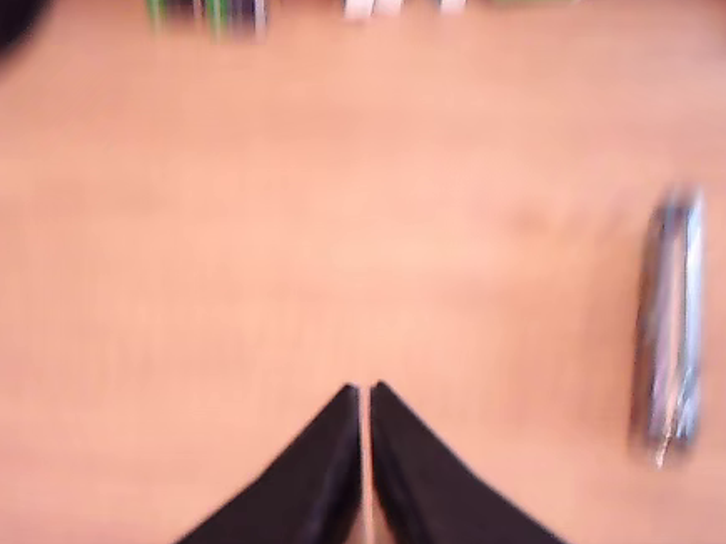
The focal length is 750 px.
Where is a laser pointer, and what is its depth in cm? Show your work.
Pixel: (670, 322)
Edge pixels: (636, 324), (702, 328)
Apparent size = sqrt((702 - 636)^2 + (328 - 324)^2) = 66 px
Real size: about 2.1 cm
Distance = focal length * real size / apparent size = 750 * 2.1 / 66 = 23.9 cm
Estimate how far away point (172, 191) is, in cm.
30.2
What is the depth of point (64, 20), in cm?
40.8
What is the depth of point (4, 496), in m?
0.202
